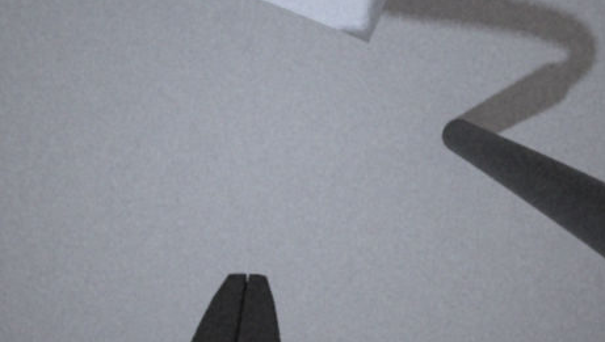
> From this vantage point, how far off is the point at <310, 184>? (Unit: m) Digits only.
1.221
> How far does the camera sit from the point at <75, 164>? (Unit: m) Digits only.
1.214
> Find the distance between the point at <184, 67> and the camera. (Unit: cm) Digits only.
114.7
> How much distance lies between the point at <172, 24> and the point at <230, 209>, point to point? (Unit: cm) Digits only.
51.9
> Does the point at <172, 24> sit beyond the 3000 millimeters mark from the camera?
no
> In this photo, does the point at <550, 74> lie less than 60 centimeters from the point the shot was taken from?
no
